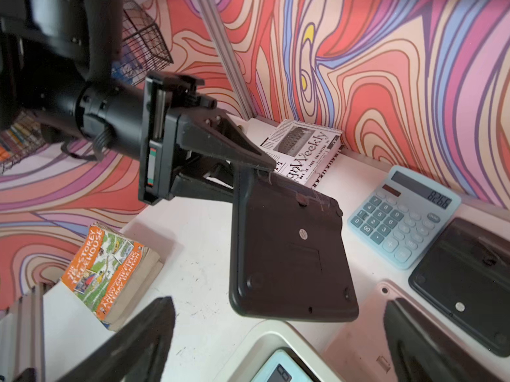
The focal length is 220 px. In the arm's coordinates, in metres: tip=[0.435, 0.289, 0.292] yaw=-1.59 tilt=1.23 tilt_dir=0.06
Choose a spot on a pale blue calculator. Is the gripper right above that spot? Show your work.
Pale blue calculator: at (401, 217)
Going straight down, the gripper lands at: (317, 359)
Error right in the image ≈ 0.151 m
Error up in the image ≈ 0.195 m
Image right, in the arm's axes = (cos(yaw), sin(yaw)) = (cos(-1.59), sin(-1.59)) = (-0.019, -1.000)
Image up, in the arm's axes = (-sin(yaw), cos(yaw)) = (1.000, -0.019)
Move = error right * image right + error up * image up = 0.151 * (-0.019, -1.000) + 0.195 * (1.000, -0.019) = (0.192, -0.155) m
New position = tip + move = (0.435, 0.289) + (0.192, -0.155) = (0.627, 0.134) m
Distance to move = sqrt(0.192^2 + (-0.155)^2) = 0.247 m
Lined up (within 0.02 m)? 0.247 >= 0.02, so no
